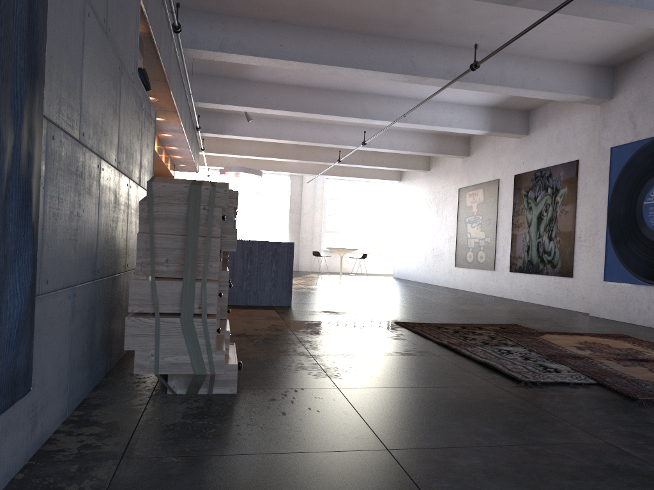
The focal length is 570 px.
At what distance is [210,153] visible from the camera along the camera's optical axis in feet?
52.8

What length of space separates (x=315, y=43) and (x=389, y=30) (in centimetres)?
105

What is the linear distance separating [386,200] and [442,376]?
19537mm

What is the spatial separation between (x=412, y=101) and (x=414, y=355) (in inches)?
298

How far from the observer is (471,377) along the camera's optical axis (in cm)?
407

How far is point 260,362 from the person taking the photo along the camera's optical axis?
4.24 metres

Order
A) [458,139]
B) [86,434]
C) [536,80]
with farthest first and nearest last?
[458,139], [536,80], [86,434]

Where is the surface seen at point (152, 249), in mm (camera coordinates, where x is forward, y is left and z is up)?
(3121, 1093, 45)

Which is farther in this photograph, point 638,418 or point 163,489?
point 638,418

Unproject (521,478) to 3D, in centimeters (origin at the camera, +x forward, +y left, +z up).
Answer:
(224, -67, -87)

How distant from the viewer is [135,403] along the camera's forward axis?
9.89ft

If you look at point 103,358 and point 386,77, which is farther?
point 386,77

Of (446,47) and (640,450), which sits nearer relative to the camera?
(640,450)

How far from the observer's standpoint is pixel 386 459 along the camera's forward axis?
93.2 inches

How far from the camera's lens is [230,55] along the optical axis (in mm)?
7717

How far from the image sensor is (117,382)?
3446mm

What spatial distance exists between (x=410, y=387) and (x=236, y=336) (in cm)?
229

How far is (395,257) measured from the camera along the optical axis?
20498 mm

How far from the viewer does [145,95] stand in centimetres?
478

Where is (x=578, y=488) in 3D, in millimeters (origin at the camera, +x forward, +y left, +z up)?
(2161, -871, -884)

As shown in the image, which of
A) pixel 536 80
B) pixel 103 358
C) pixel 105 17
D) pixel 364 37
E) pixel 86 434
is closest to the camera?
pixel 86 434

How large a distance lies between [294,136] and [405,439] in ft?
38.6

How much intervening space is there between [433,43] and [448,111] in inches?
127
